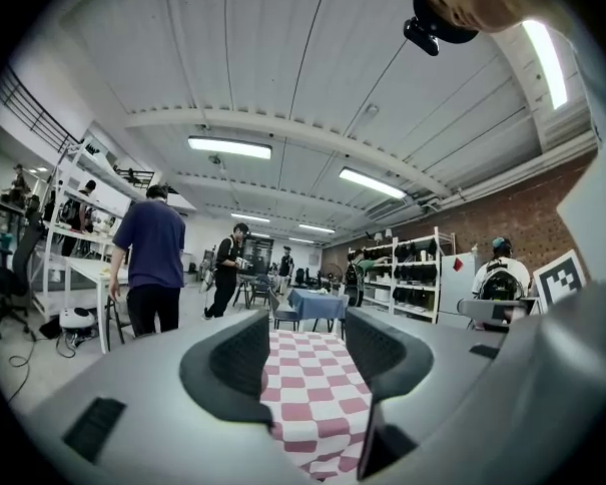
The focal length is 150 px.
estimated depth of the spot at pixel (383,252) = 3.3 metres
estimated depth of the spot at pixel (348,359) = 0.6 metres
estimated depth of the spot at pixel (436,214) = 2.5 metres
